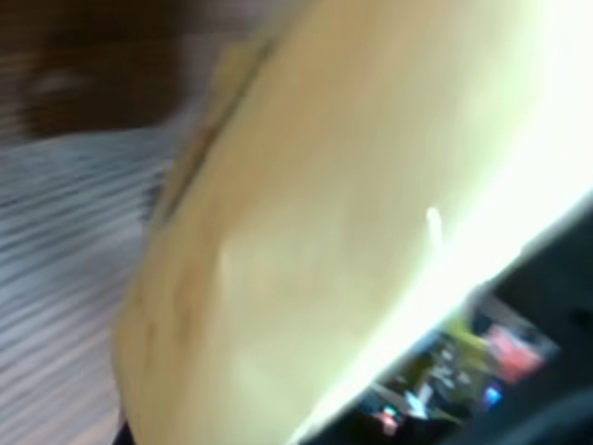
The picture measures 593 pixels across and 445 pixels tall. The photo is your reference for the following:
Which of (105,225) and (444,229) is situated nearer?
(444,229)

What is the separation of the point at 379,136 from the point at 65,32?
119mm

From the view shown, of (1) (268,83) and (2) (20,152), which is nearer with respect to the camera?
(1) (268,83)

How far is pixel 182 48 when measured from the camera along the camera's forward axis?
20.9 cm

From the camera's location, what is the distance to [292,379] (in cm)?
7.1

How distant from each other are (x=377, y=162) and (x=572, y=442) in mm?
121

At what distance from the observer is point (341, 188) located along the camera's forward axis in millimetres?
72

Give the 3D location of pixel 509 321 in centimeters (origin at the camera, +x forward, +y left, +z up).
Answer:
(20.3, -6.3, -3.0)

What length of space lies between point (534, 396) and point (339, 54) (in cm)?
9.7

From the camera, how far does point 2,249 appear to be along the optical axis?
172 mm

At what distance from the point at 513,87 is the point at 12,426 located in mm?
203

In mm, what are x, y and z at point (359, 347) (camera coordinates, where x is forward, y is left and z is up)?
(72, -7, -14)

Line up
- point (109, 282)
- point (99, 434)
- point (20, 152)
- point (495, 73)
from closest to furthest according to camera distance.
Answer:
point (495, 73)
point (20, 152)
point (109, 282)
point (99, 434)

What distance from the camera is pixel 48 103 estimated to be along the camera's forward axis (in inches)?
6.46

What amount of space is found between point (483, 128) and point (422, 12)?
1.4 cm

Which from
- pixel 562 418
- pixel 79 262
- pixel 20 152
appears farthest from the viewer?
pixel 79 262

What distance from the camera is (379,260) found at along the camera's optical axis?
0.072m

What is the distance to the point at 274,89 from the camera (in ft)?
0.253

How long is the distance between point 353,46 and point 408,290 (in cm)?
2.8

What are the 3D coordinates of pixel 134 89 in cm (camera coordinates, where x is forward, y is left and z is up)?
(19.5, 5.1, 4.2)

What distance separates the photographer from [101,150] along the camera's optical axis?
19.3 cm

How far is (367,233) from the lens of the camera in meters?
0.072

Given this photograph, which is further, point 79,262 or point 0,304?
point 79,262
